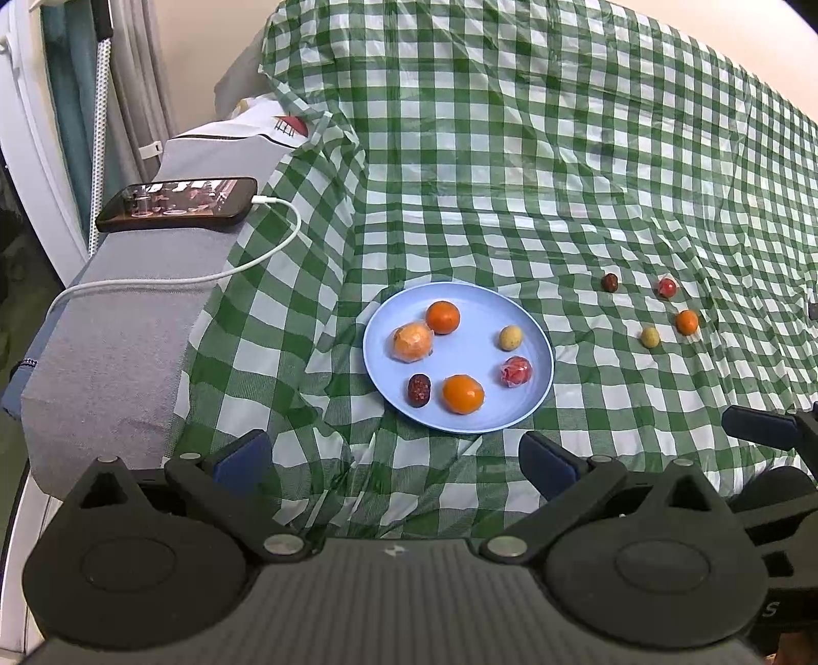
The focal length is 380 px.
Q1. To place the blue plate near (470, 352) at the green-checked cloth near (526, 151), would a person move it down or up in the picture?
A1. up

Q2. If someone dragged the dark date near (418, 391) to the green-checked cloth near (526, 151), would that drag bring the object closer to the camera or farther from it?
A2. farther

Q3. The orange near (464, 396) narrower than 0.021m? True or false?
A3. false

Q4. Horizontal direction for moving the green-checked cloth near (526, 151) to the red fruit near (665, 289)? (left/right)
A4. right

